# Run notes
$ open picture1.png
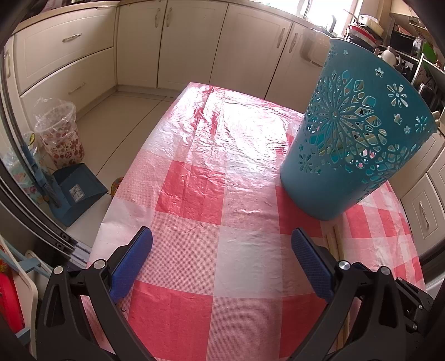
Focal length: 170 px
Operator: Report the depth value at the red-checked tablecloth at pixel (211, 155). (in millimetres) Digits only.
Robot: 180
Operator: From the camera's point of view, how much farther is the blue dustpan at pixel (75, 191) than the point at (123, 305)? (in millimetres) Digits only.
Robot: 426
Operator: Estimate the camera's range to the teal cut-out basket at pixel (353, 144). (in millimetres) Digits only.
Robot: 95
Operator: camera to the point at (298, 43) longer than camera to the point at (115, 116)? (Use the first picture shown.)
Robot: no
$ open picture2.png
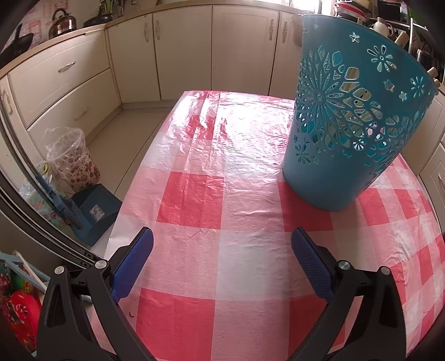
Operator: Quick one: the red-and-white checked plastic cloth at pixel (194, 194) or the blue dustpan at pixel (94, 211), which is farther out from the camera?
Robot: blue dustpan
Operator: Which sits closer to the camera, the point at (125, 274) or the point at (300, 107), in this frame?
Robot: point at (125, 274)
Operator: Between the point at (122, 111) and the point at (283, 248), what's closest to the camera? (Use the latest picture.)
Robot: point at (283, 248)
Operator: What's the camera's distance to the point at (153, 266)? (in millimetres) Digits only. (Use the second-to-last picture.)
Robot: 100
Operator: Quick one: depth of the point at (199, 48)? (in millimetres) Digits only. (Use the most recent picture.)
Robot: 781
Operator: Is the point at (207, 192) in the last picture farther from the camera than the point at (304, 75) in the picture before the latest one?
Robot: no
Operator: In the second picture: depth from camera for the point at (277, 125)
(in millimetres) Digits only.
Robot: 240
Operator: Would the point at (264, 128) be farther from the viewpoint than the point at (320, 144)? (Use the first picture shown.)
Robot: yes
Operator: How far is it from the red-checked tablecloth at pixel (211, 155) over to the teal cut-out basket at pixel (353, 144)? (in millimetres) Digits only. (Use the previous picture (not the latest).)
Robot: 136
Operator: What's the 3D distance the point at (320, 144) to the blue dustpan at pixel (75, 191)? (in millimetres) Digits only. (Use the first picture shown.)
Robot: 771
